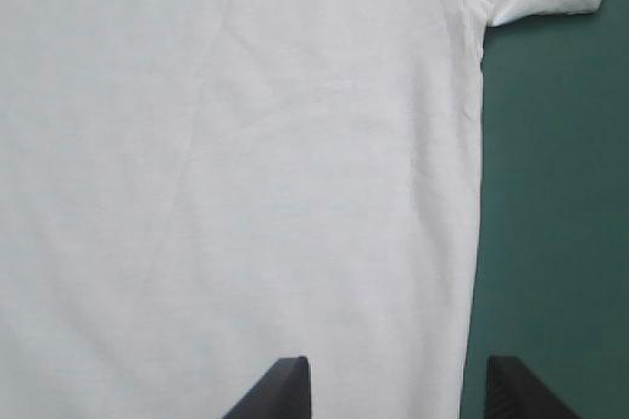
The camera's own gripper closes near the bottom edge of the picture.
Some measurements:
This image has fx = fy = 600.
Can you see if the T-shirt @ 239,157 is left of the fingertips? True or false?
True
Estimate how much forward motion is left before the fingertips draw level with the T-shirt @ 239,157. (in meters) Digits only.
0.204
